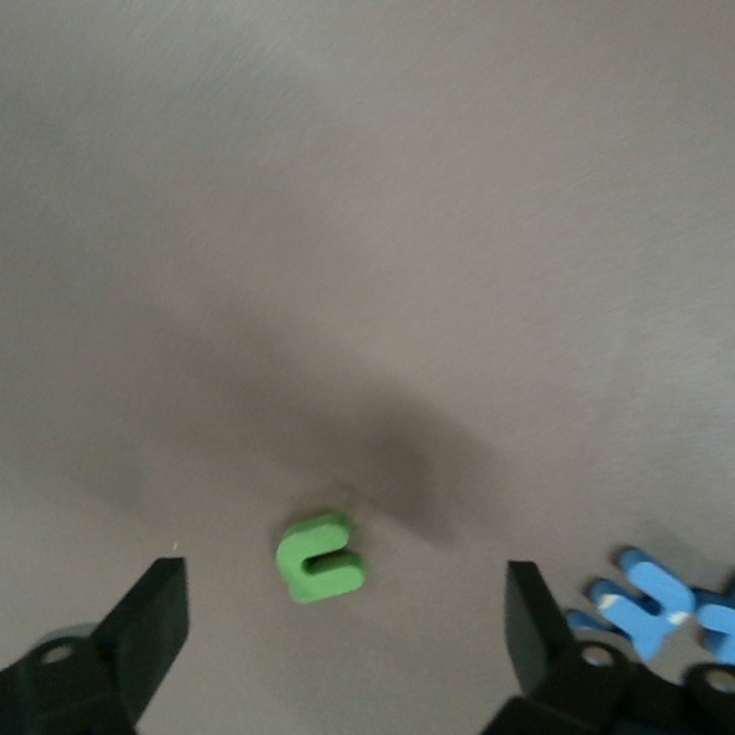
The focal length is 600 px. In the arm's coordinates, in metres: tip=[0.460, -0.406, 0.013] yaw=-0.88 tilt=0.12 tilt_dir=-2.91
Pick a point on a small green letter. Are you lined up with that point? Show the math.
Small green letter: pixel (320, 556)
Where the gripper would land: (351, 568)
Offset right in the image: about -0.011 m
Offset up in the image: about 0.001 m
Image right, in the arm's axes = (cos(yaw), sin(yaw)) = (cos(-0.88), sin(-0.88)) = (0.637, -0.771)
Image up, in the arm's axes = (-sin(yaw), cos(yaw)) = (0.771, 0.637)
Move = offset right * image right + offset up * image up = -0.011 * (0.637, -0.771) + 0.001 * (0.771, 0.637) = (-0.006, 0.009) m
New position = tip + move = (0.460, -0.406) + (-0.006, 0.009) = (0.454, -0.397) m
Length of the move = sqrt((-0.006)^2 + 0.009^2) = 0.011 m
Lined up (within 0.02 m)? 0.011 < 0.02, so yes
